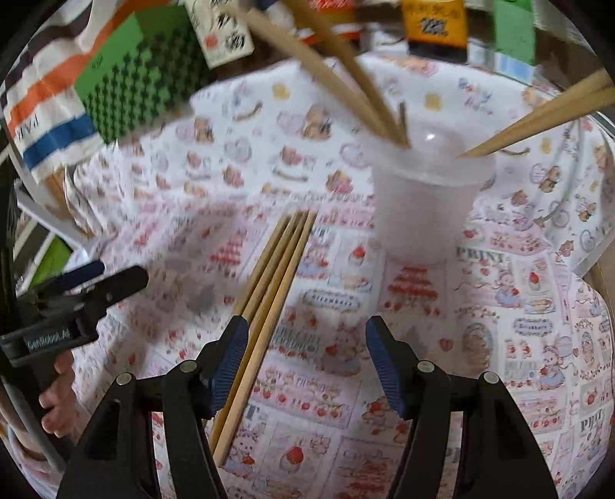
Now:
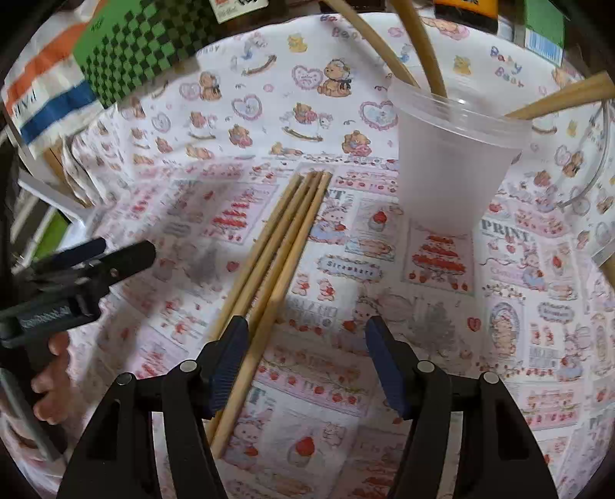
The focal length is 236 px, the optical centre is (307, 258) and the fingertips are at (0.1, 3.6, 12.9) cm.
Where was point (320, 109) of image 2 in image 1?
[304, 152]
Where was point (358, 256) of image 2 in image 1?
[339, 289]
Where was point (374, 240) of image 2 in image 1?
[353, 274]
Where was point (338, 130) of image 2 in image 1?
[322, 170]
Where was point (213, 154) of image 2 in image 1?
[208, 193]
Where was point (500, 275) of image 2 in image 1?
[473, 297]
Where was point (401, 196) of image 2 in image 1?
[378, 232]
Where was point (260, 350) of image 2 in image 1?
[254, 372]
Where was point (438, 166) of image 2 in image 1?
[405, 207]
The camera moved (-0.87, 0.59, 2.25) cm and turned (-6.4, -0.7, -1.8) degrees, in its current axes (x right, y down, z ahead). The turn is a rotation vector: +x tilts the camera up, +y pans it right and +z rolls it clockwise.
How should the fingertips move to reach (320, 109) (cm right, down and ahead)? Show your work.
Match in image 1: (304, 152)
Lens distortion: too large to triangulate
Depth by eye: about 18.7 cm
Right of the camera: about 1.2 cm
Down from the camera: about -13.8 cm
Offset = (right, down, depth) - fingertips = (1.2, -13.8, 18.7) - (0.1, 3.6, 12.9) = (1.1, -17.4, 5.8) cm
Is that point where the fingertips would close? no
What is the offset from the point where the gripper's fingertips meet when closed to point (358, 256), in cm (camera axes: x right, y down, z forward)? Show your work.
Match in image 1: (339, 289)
Lens distortion: small
With the camera's turn undone = (339, 289) rotated by (6.4, 0.7, 1.8) degrees = (341, 264)
Parallax in x = 341 - 358 = -17 px
Pixels from centre = 341 - 307 = 34 px
Depth = (focal length * move right - pixels from centre * move ahead) / parallax = (236 * (-0.87) - 34 * 2.25) / (-17) = (-205.32 - 76.5) / (-17) = -281.82 / (-17) = 16.6 cm
Right of the camera = (x - centre x) * depth / focal length = (358 - 307) * 16.6 / 236 = 3.6 cm
Down from the camera = (y - centre y) * depth / focal length = (256 - 258) * 16.6 / 236 = -0.1 cm
Offset = (right, down, depth) - fingertips = (3.6, -0.1, 16.6) - (0.1, 3.6, 12.9) = (3.5, -3.7, 3.7) cm
Is that point where the fingertips would close? no
